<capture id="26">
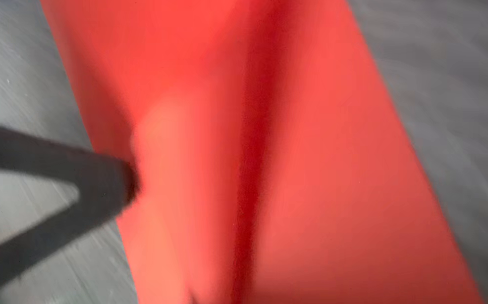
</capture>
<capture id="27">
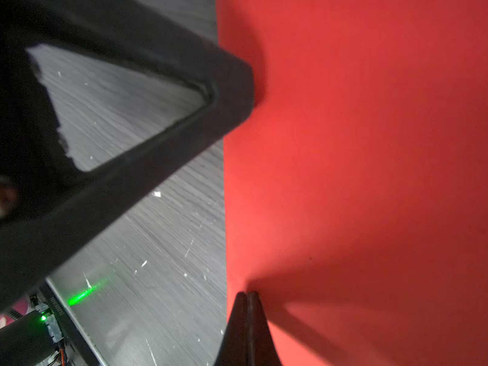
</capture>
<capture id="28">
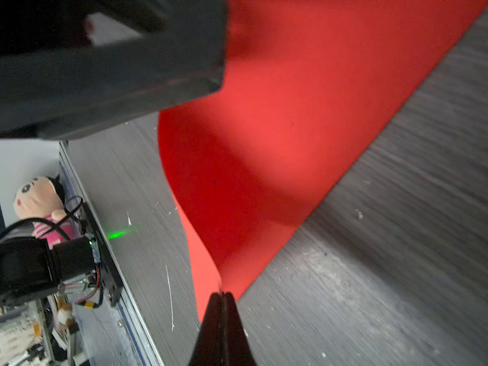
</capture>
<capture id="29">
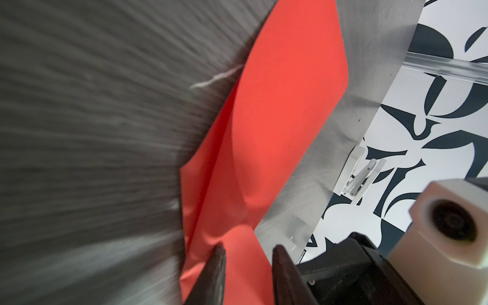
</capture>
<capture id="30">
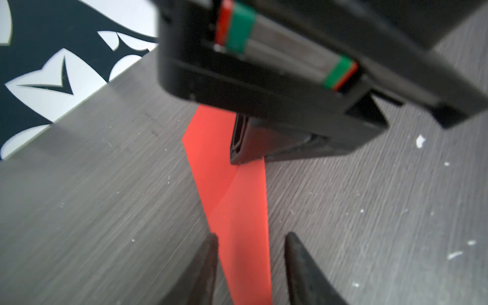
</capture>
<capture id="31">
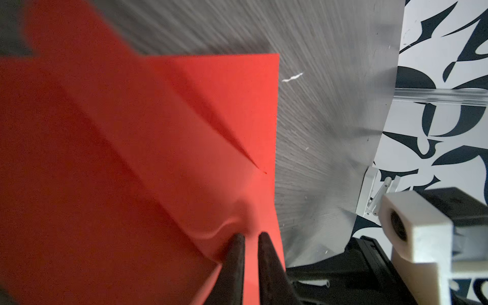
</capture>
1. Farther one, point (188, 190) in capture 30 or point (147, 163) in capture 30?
Point (147, 163) in capture 30
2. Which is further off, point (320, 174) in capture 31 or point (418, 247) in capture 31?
Point (320, 174) in capture 31
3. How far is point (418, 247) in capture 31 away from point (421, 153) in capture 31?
713 mm
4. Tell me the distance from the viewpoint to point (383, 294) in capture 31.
121 mm
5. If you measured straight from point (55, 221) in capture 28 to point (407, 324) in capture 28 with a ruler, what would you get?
600 mm
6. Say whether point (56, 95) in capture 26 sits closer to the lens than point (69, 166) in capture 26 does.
Nope
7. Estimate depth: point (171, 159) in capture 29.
63 mm
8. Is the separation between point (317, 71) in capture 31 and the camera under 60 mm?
Nope
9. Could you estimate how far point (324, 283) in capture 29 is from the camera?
139 mm
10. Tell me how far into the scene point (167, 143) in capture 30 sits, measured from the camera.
220 mm
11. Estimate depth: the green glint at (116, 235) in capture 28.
309 mm
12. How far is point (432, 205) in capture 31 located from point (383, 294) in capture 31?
68 mm
